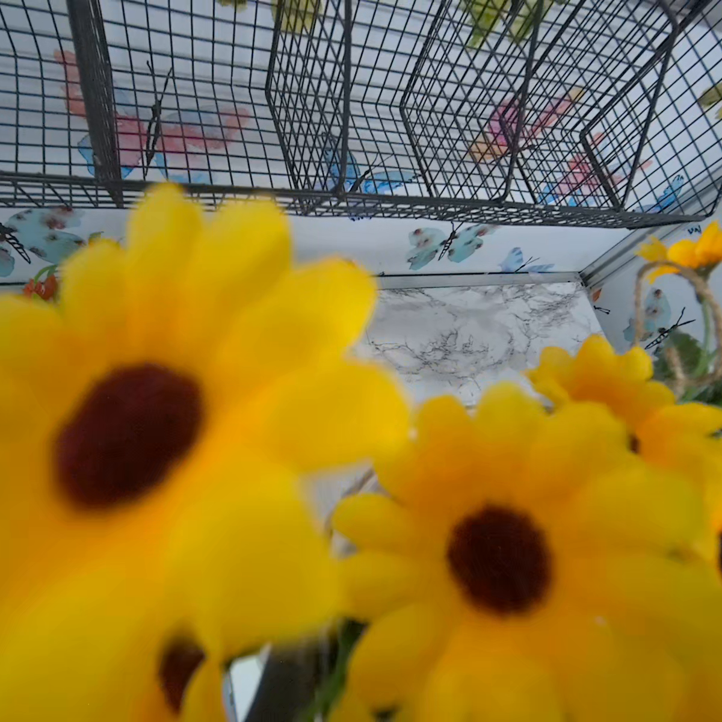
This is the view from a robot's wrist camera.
Operator: Fingertips to the top tier at (496, 111), what's the distance (cm)? Digits only.
Robot: 44.9
